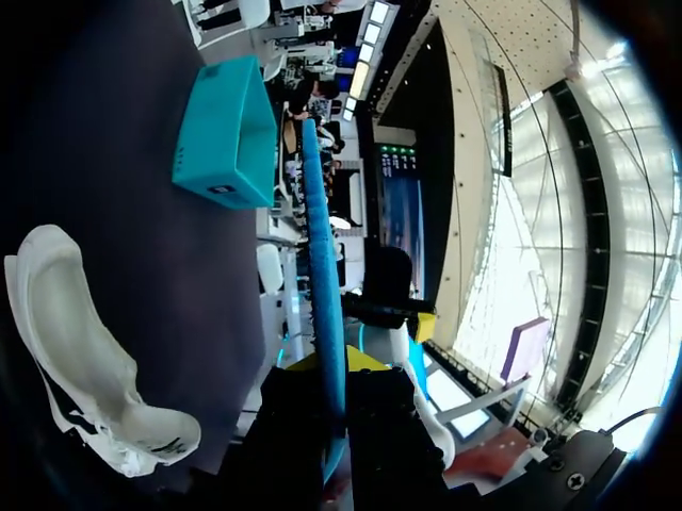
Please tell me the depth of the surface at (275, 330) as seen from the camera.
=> 183.7 inches
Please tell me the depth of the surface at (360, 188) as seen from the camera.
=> 289.9 inches
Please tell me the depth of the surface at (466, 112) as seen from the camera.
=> 171.3 inches
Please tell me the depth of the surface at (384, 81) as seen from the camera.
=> 227.0 inches
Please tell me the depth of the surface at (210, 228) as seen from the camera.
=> 19.8 inches
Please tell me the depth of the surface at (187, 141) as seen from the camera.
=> 12.1 inches
